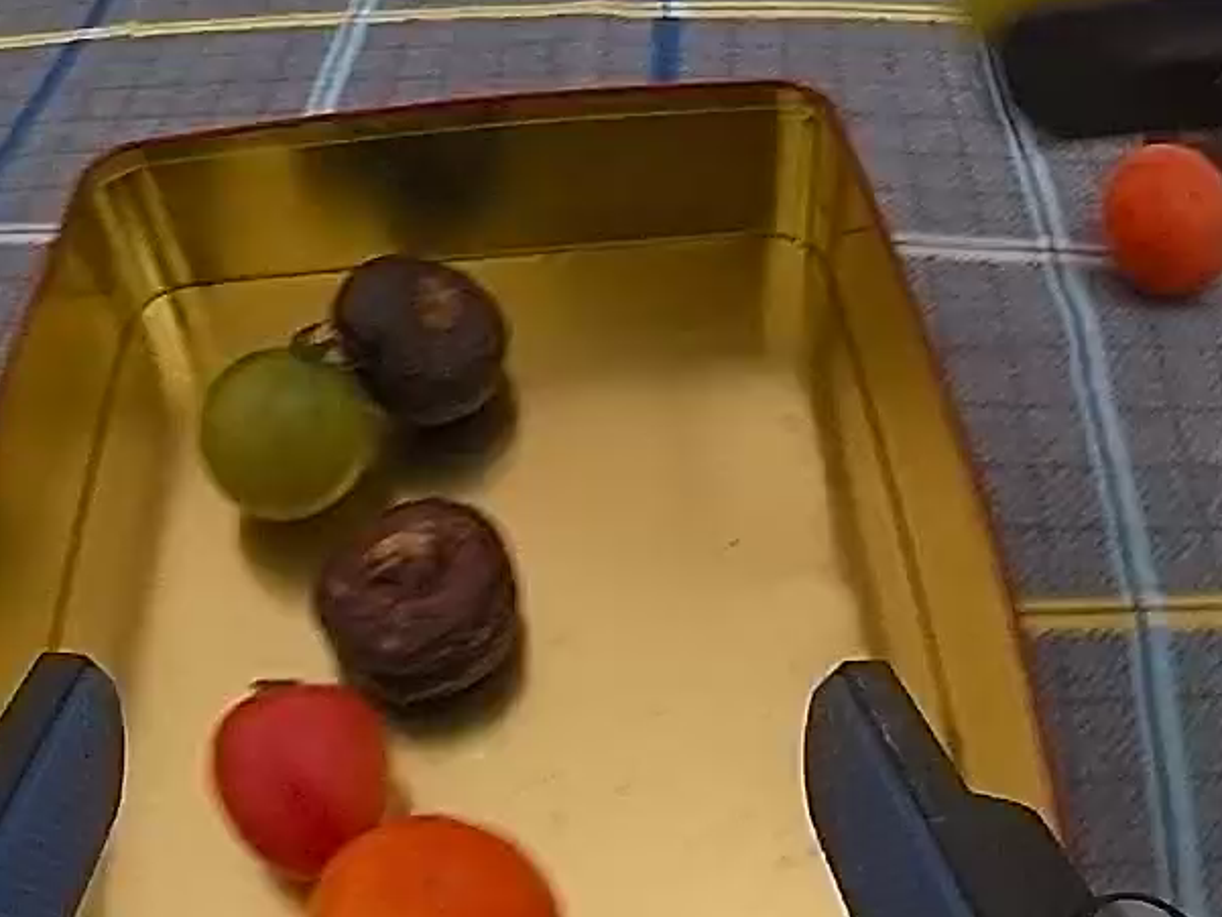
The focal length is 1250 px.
With y measured upward from the image's bottom edge, is the y of the red tomato near (299, 753) greater than the y of the dark brown fruit near (423, 598)?
A. no
B. yes
A.
For the dark brown fruit near (423, 598) to come early in a sideways sweep across the picture, which side should the sweep start on, right or left?
A. left
B. right
A.
If the red tomato near (299, 753) were shoved to the right across the picture, would it head toward the edge or the middle?
A. the middle
B. the edge
A.
